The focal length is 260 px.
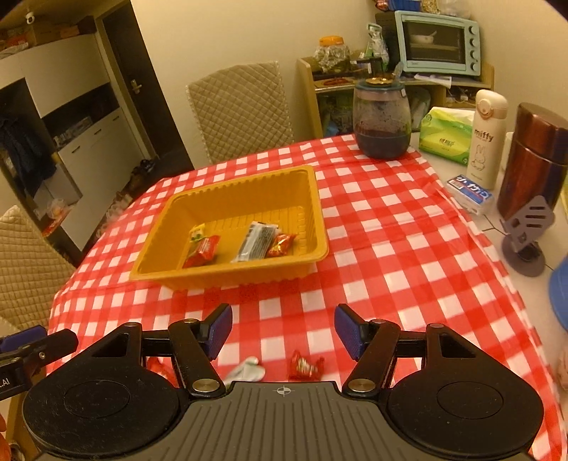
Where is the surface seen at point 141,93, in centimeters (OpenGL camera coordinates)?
(-168.8, 180.6, -244.7)

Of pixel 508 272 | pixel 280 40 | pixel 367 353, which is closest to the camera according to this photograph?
pixel 367 353

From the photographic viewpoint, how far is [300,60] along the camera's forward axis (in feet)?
3.28

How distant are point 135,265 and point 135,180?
2.69 m

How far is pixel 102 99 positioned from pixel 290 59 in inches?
95.21

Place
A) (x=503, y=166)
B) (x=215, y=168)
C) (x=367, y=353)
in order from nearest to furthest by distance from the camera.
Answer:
1. (x=367, y=353)
2. (x=503, y=166)
3. (x=215, y=168)

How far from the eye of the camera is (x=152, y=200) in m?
0.62

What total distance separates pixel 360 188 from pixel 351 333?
40.5 cm

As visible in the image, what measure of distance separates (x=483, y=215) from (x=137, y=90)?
11.173 ft

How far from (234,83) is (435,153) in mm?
906

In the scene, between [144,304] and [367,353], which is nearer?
[367,353]

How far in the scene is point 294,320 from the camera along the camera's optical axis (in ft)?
1.02

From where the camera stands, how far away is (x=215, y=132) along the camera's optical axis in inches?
44.46

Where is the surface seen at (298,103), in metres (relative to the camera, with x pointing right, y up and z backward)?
(0.079, 0.744, -1.255)

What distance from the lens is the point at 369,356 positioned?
0.231 feet

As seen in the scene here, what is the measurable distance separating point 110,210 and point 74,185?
471 mm

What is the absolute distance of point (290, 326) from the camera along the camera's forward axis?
1.011 feet

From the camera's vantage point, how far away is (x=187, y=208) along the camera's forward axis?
477mm

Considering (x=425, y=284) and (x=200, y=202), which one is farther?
(x=200, y=202)

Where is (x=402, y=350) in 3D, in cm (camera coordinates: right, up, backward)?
(4.2, -3.7, -8.2)

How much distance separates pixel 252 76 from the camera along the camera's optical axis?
3.249 ft

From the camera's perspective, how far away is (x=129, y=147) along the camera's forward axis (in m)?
2.56

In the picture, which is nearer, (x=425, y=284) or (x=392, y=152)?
(x=425, y=284)
